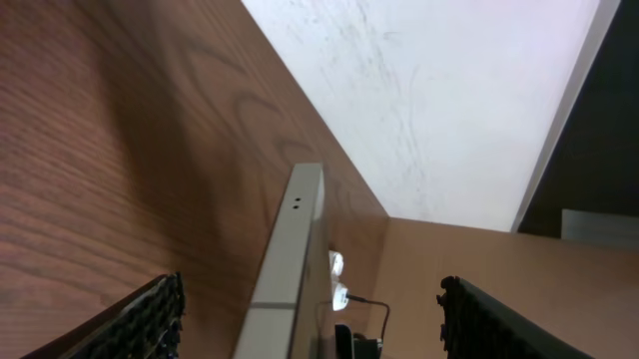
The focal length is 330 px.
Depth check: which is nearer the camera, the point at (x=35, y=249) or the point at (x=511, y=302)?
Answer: the point at (x=35, y=249)
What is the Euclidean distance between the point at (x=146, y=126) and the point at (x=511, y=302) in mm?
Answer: approx. 944 mm
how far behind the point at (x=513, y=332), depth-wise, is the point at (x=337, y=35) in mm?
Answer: approx. 340 mm
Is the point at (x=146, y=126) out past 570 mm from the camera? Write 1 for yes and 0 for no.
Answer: 0
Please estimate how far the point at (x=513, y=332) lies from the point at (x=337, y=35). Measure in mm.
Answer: approx. 400 mm
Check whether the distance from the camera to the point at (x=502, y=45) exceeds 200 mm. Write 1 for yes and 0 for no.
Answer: 1
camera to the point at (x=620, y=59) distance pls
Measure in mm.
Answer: approx. 348 mm
